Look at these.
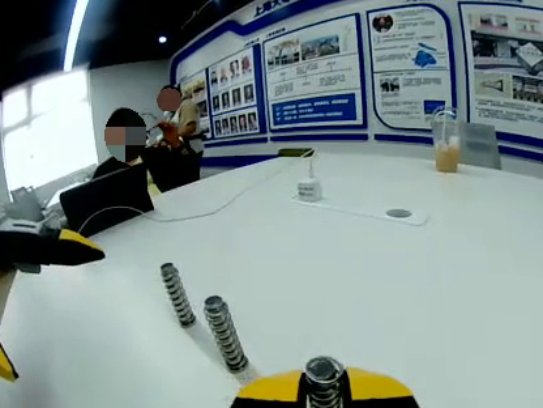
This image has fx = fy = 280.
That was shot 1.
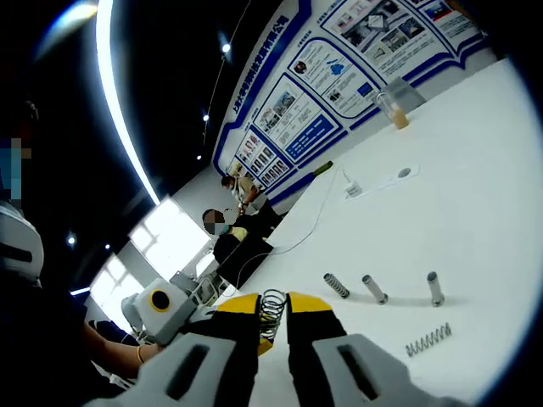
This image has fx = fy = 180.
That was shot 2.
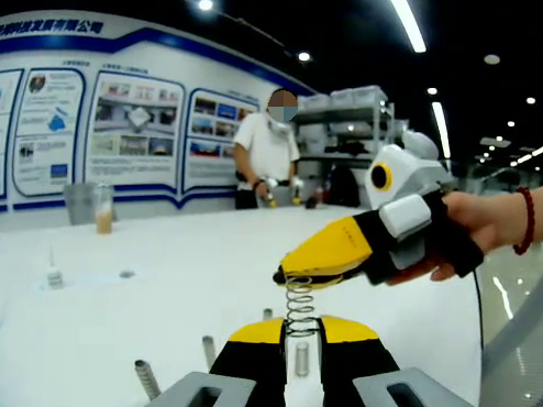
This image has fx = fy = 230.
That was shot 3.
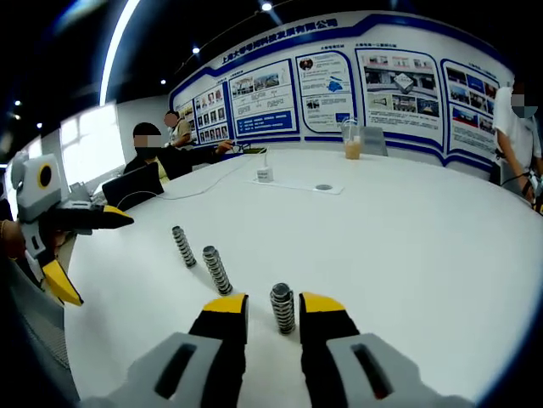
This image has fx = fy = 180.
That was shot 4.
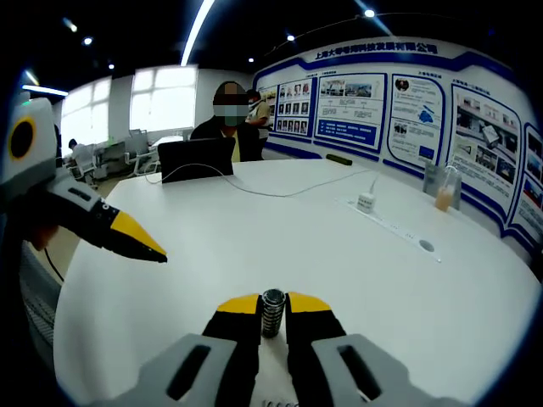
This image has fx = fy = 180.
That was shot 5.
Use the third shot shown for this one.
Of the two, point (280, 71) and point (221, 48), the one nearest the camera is point (221, 48).
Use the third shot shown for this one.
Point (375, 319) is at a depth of 31.1 cm.
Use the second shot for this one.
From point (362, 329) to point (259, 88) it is 288.5 cm.
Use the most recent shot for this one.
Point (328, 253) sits 23.8 cm from the camera.
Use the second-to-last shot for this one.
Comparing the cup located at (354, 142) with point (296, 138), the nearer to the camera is the cup located at (354, 142).
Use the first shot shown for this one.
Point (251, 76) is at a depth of 298.8 cm.
